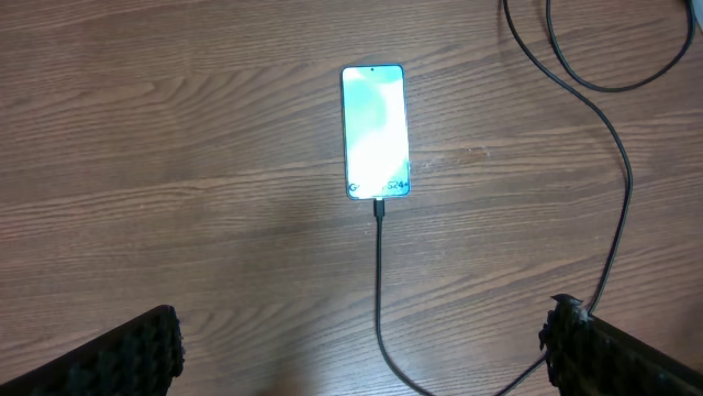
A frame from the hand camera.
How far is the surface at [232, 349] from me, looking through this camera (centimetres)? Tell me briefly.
Around 43.1 cm.
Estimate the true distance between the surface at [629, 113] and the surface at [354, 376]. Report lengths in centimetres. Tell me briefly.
Approximately 47.6 cm.
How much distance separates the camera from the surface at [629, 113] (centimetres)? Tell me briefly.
Roughly 44.5 cm.
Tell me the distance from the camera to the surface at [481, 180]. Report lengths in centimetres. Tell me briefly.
About 43.9 cm from the camera.
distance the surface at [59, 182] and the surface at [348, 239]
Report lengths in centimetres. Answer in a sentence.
I'd say 35.0 cm.
